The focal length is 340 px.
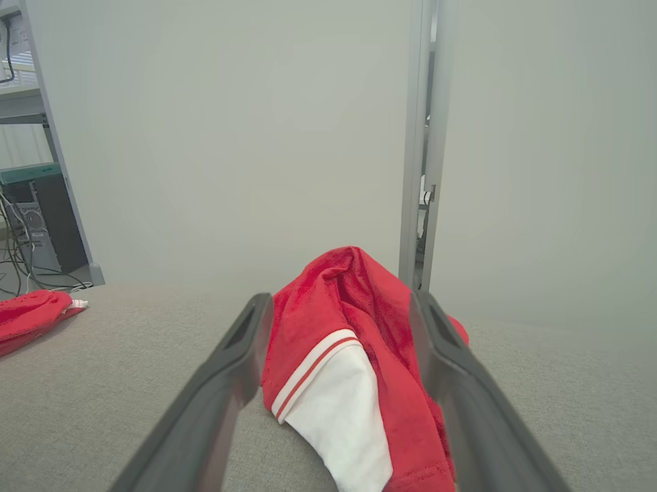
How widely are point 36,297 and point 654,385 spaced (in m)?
0.73

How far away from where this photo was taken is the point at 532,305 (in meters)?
0.69

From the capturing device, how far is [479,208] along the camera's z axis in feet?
2.22

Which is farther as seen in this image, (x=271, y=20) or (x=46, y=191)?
(x=46, y=191)

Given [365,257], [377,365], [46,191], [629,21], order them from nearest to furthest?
[377,365], [365,257], [629,21], [46,191]

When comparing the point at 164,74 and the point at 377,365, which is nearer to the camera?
the point at 377,365

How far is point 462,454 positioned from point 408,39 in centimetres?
71.9

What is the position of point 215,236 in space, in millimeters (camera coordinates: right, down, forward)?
(-300, -25, 908)

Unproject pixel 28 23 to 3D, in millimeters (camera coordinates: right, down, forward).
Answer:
(-777, -578, 898)

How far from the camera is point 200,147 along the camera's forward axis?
2.764 feet

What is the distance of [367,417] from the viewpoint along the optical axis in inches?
8.20

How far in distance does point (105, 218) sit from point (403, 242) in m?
0.87

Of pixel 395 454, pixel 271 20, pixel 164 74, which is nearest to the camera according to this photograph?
pixel 395 454

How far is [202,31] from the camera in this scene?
756 millimetres

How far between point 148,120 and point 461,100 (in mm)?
729

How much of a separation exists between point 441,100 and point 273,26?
363 mm

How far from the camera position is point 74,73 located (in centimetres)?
89.9

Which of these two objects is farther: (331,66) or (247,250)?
(247,250)

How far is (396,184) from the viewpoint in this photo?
28.15 inches

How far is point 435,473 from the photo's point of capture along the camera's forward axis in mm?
180

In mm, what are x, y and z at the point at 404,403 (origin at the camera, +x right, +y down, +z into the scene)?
(51, 106, 217)

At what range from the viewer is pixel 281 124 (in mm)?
758

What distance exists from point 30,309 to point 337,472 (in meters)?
0.47
